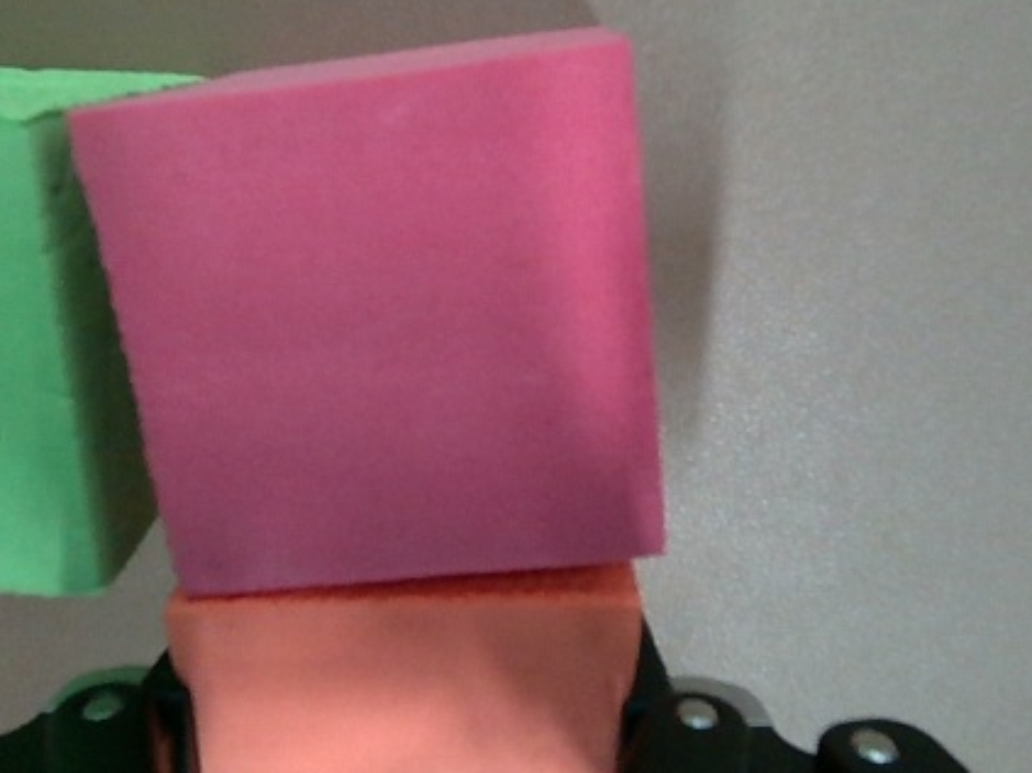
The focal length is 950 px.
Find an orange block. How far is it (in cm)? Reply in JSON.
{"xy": [406, 725], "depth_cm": 11.8}
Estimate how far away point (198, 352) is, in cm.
10.3
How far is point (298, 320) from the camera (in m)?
0.10
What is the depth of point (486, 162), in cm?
9.5
